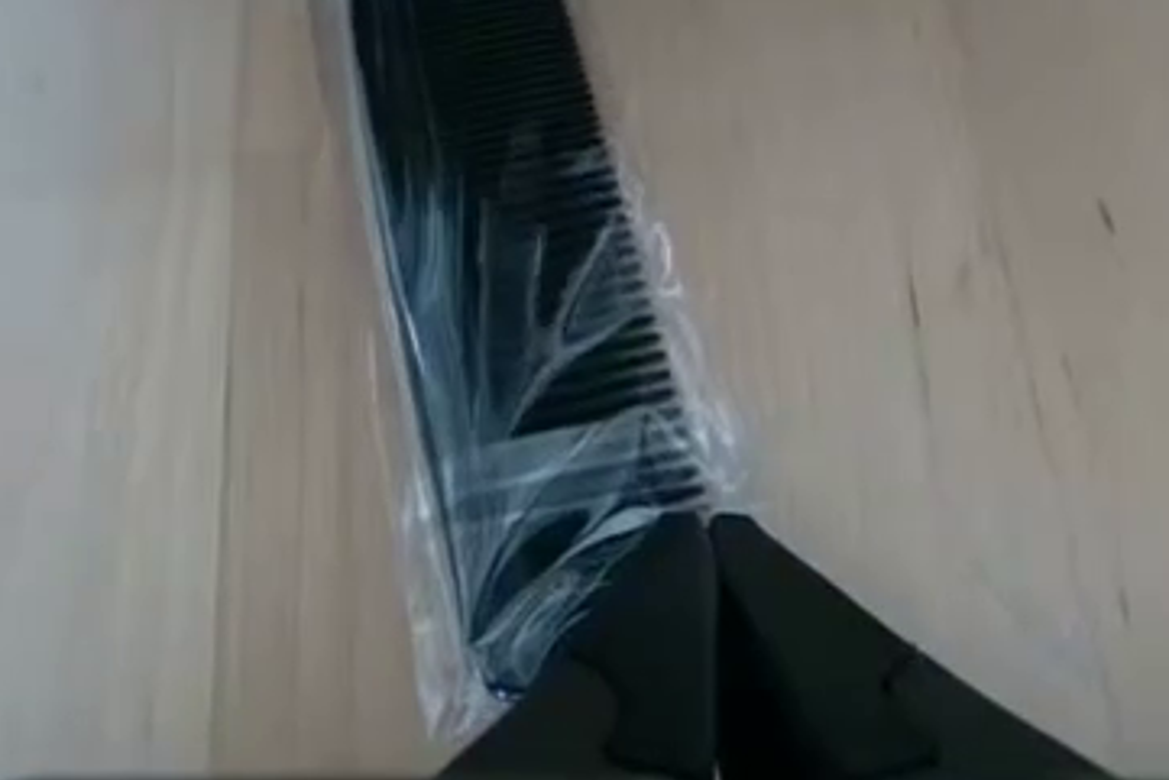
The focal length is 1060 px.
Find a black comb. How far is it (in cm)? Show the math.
Pixel: (558, 438)
Endpoints: (387, 266), (630, 211)
Span in the image = sqrt((630 - 387)**2 + (266 - 211)**2) = 249 px
Real span ~ 2.7 cm
Distance from the camera = focal length * real span / span in the image = 1060 * 2.7 / 249 = 11.5 cm
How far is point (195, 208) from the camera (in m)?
0.121
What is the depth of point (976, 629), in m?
0.096
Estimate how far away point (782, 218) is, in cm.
11.1
